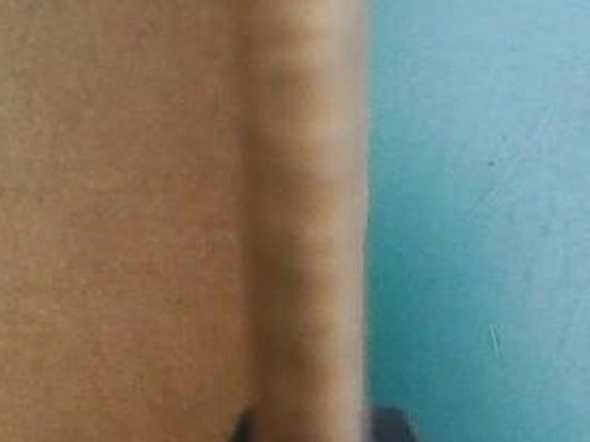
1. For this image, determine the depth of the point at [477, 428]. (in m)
It's roughly 0.329 m from the lens.
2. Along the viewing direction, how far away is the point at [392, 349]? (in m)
Approximately 0.338 m.
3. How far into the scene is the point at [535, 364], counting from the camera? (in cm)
I'd say 32.9 cm.
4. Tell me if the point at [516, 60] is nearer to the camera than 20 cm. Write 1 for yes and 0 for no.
0
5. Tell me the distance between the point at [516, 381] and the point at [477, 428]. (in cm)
I'd say 1.9 cm.
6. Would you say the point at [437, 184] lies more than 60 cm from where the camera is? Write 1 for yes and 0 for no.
0
